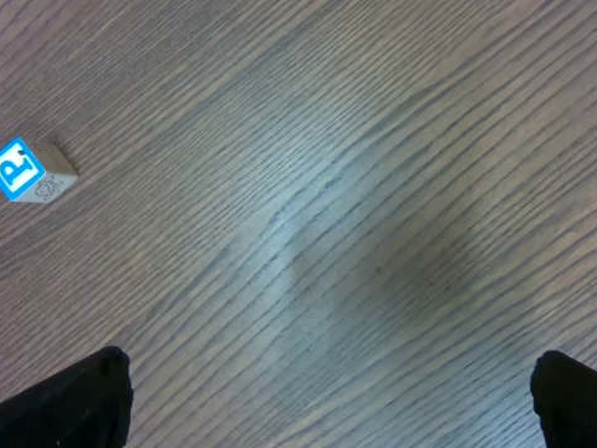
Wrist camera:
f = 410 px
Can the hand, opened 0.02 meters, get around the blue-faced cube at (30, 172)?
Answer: No
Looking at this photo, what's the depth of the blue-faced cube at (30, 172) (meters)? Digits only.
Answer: 0.249
